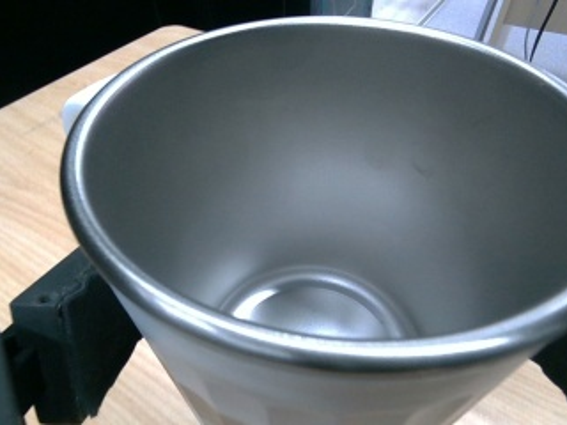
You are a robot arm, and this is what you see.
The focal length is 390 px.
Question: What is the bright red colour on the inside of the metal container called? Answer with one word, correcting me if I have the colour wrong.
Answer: Silver

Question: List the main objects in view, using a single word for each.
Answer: Cup, table, gripper

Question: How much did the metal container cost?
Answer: I can't tell its price from the photo.

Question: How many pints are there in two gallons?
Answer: There are 16 pints in two gallons.

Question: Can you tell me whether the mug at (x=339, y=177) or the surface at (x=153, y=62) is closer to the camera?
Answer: surface at (x=153, y=62)

